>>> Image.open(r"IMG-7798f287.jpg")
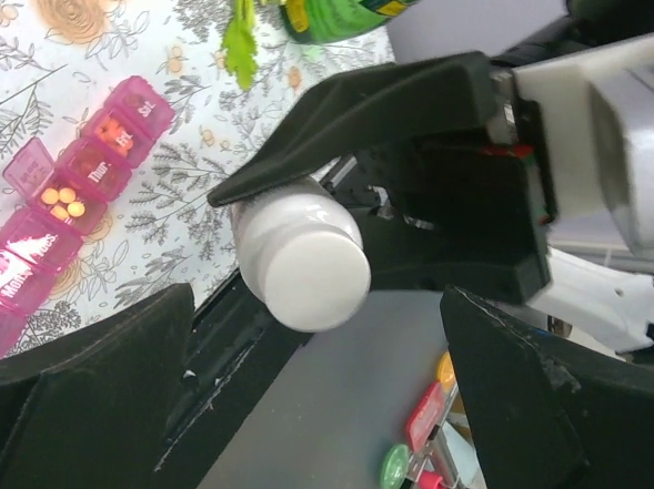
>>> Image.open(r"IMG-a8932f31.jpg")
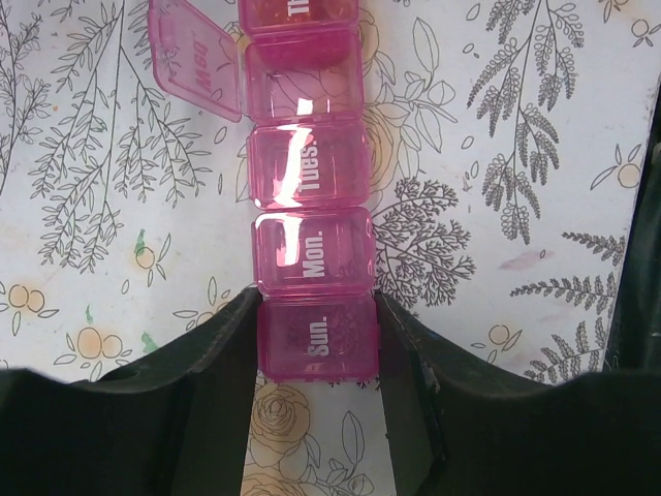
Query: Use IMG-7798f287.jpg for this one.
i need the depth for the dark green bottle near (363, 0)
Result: ~36.9 centimeters
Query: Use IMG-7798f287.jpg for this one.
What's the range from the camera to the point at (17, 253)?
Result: ~25.0 centimeters
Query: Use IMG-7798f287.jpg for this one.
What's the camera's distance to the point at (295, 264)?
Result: ~14.7 centimeters
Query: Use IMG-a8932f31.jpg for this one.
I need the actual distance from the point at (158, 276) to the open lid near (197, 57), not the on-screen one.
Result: ~8.3 centimeters
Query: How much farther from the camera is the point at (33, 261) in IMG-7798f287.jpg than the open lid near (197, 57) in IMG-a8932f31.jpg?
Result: 13.2 centimeters
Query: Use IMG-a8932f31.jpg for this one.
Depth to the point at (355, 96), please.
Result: ~13.8 centimeters
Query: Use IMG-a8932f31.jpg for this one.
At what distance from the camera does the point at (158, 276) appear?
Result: ~16.1 centimeters
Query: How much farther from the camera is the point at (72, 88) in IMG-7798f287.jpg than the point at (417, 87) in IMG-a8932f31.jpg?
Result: 13.6 centimeters
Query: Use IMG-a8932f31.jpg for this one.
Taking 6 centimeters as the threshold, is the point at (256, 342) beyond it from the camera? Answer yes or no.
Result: yes
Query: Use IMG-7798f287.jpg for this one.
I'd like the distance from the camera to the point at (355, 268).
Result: ~15.5 centimeters
